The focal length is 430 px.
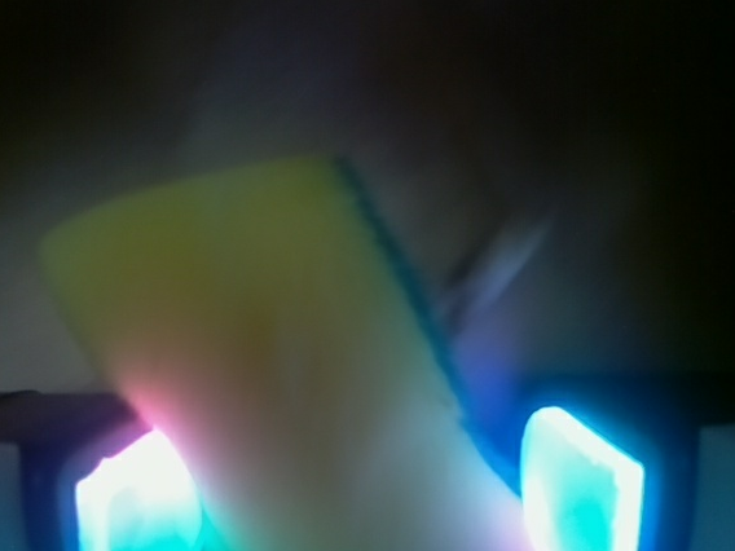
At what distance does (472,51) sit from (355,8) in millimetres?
24

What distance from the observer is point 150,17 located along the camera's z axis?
0.252ft

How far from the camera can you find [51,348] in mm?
75

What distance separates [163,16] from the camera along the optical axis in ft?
0.253

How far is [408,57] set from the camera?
3.13 inches

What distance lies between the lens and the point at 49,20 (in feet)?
0.248

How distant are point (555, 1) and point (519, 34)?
11mm

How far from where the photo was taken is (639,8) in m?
0.082

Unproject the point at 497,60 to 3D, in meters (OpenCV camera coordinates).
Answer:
(0.025, -0.041, 0.080)

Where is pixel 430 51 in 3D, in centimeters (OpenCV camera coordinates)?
(1.2, -4.2, 8.0)

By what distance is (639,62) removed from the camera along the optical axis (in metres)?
0.082

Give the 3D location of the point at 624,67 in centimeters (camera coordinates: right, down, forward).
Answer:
(5.1, -4.1, 8.2)

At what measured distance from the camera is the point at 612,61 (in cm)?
8.2

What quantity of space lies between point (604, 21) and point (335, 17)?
0.053 meters

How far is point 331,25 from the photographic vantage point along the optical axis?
0.079 meters
